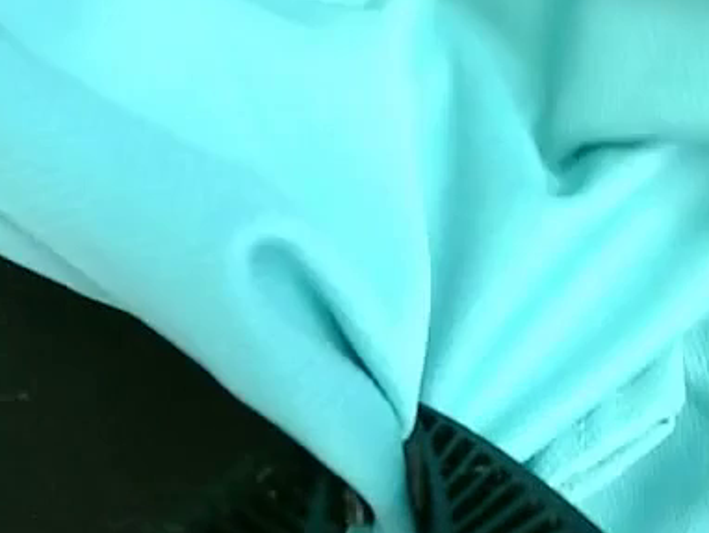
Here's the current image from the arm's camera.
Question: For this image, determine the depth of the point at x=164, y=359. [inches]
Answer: The camera sees the point at x=164, y=359 at a depth of 8.6 in.

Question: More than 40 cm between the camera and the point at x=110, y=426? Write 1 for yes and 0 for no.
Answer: 0

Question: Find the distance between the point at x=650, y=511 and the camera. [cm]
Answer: The point at x=650, y=511 sits 17.4 cm from the camera.

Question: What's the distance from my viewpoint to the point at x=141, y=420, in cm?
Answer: The point at x=141, y=420 sits 22.8 cm from the camera.

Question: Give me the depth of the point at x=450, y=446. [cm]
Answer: From the lens, the point at x=450, y=446 is about 11.8 cm away.

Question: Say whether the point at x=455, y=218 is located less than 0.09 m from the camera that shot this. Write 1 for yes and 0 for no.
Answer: 0

